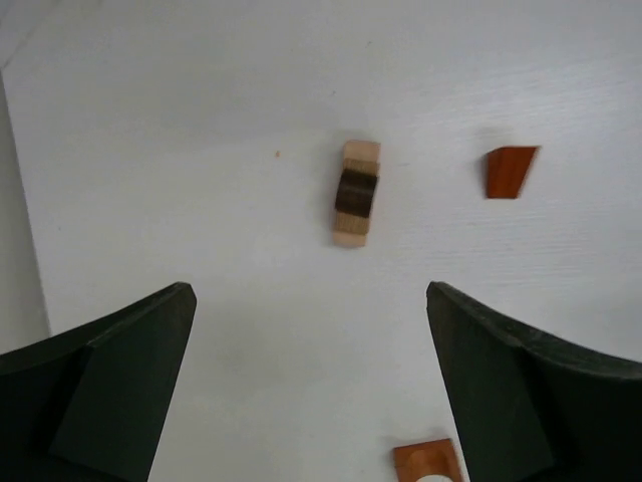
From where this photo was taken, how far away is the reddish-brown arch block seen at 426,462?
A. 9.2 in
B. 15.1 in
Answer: B
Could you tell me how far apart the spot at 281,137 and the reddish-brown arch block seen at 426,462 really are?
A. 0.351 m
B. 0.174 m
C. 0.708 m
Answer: A
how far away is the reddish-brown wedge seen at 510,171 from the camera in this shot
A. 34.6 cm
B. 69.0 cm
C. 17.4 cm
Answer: A
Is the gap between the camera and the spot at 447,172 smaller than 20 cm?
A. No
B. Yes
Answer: A
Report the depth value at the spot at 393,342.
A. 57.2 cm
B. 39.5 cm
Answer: B
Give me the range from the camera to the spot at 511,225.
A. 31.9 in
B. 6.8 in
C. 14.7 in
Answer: C
